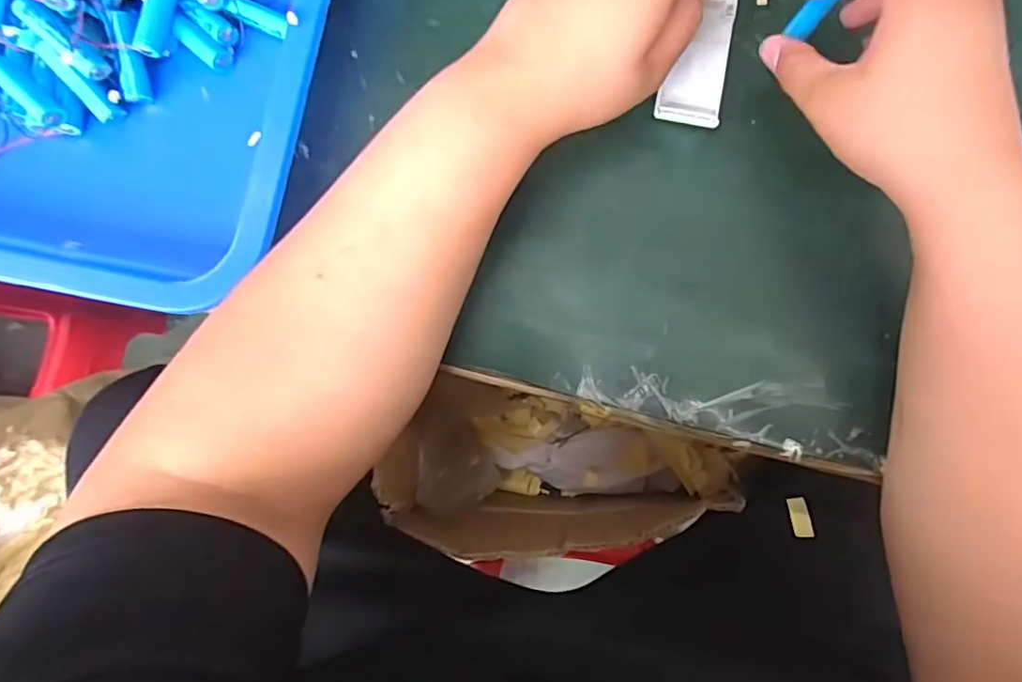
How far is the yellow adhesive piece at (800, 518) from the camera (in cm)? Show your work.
Edges: (795, 497), (805, 539)
Actual span ≈ 3.7 cm
Span in the image = sqrt((805 - 795)^2 + (539 - 497)^2) = 43 px
Focal length ≈ 590 px
Distance = focal length * actual span / span in the image = 590 * 3.7 / 43 = 50.8 cm
